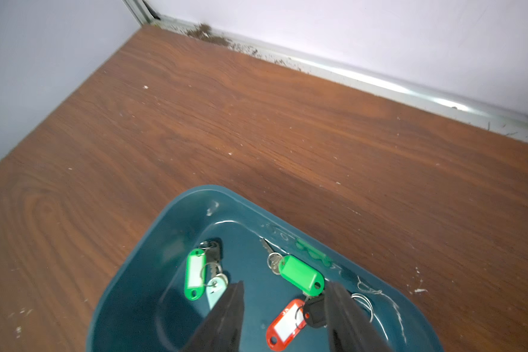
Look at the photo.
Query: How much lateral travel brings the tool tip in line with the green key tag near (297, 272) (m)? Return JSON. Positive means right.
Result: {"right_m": 0.022}
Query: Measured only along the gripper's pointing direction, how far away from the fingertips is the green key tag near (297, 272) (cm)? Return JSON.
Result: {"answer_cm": 8.4}
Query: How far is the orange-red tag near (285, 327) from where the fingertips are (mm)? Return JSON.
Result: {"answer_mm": 127}
